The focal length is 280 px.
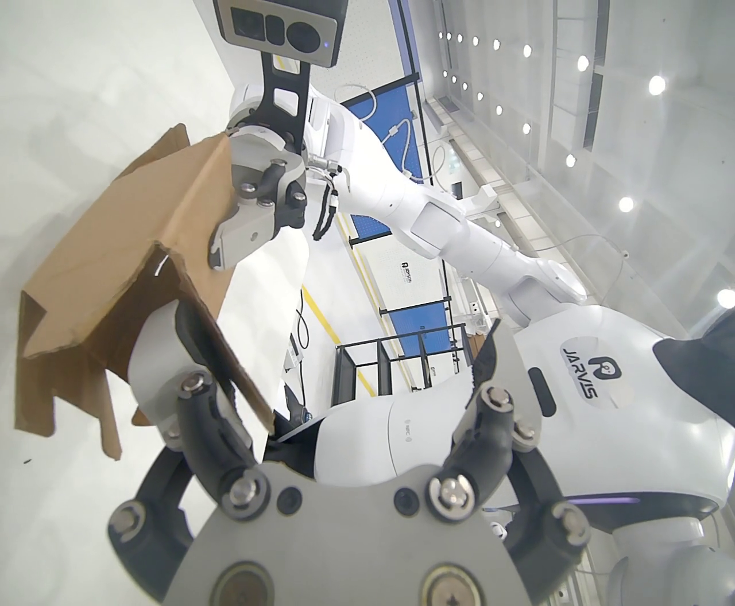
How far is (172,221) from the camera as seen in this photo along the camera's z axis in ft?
0.30

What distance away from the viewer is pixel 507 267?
474mm

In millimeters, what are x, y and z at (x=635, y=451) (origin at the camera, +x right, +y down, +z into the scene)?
(311, 157, 272)

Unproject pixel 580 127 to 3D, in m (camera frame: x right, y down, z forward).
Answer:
(3.240, -2.539, 3.610)

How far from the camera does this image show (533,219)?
4.94 metres

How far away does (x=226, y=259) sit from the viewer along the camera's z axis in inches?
5.44

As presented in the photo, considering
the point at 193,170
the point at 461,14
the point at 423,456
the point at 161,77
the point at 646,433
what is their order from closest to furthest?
the point at 193,170 → the point at 646,433 → the point at 161,77 → the point at 423,456 → the point at 461,14

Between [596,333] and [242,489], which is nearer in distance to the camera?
[242,489]

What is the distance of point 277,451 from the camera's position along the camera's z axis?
0.75 m

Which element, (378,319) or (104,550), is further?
(378,319)

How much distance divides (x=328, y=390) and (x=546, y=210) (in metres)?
5.03

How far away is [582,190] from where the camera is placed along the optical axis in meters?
3.94

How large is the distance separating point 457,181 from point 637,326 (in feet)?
20.88

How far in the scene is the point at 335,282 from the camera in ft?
9.14

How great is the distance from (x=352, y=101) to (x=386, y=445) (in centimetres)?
284.4

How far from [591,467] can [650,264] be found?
4.59m

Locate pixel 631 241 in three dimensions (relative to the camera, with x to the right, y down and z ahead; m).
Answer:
(3.674, -0.860, 3.356)

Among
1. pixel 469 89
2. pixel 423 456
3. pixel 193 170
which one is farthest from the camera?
pixel 469 89

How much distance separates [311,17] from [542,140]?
19.047ft

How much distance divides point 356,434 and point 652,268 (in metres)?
4.66

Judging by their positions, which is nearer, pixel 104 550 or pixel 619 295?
pixel 104 550

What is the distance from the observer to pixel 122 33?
278 mm

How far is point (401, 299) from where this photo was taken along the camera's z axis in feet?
13.52
